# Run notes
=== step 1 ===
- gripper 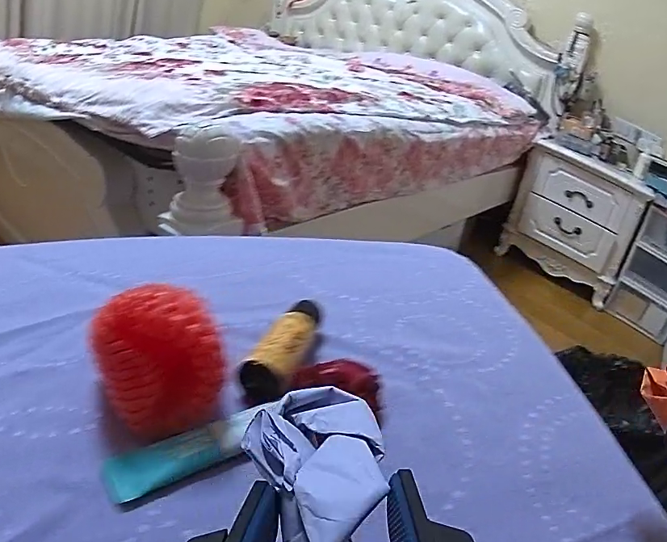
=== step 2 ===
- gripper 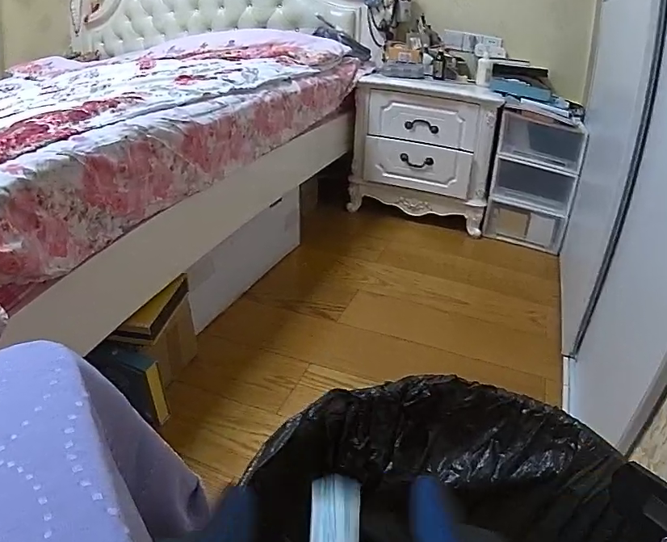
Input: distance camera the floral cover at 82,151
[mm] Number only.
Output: 739
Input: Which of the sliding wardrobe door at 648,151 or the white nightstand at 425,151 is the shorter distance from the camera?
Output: sliding wardrobe door
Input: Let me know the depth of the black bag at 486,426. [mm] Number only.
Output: 315
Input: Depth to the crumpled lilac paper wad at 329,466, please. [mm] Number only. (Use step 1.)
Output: 120
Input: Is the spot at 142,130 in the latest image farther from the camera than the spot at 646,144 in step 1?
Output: No.
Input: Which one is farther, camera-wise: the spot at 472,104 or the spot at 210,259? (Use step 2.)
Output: spot at 472,104
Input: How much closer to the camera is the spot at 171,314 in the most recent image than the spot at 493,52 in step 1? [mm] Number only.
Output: 1167
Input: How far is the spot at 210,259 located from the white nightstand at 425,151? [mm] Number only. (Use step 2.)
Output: 960
